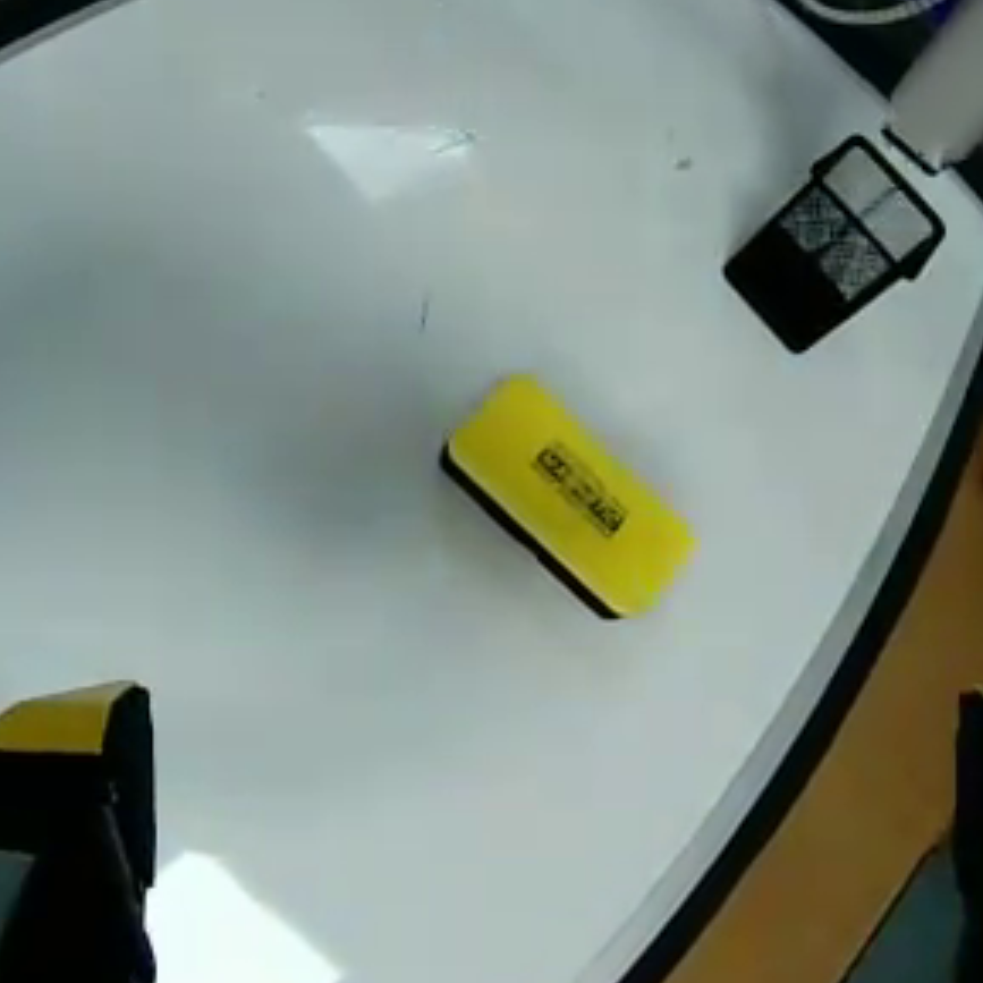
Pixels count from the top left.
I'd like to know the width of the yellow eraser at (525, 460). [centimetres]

5.2

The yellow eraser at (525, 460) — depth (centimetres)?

29.5

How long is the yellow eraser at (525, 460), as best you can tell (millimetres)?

109

